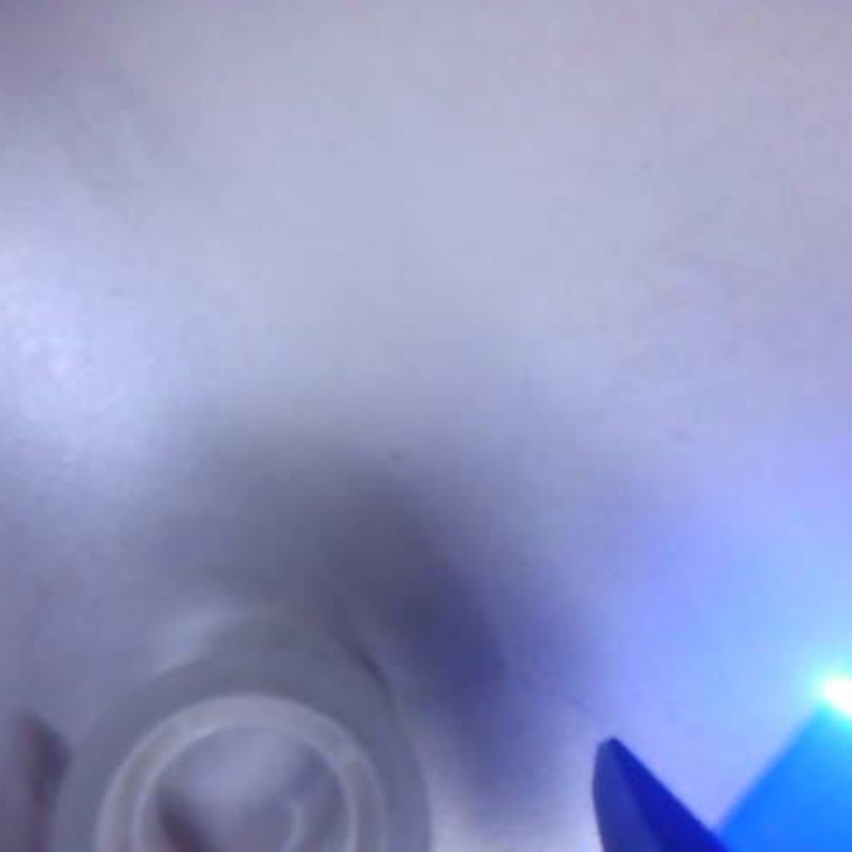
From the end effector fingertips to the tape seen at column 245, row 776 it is 28 mm.
